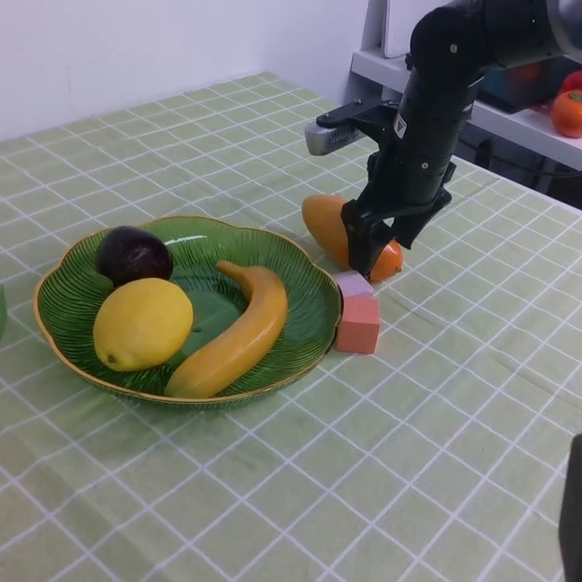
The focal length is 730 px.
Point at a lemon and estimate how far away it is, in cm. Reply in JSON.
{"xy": [144, 318], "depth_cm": 55.1}
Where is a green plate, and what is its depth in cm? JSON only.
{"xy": [205, 241], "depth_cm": 68.2}
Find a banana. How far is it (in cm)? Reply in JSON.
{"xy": [220, 362], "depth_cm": 55.2}
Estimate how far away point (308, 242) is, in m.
0.791
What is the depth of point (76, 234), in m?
0.745
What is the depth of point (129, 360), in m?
0.545
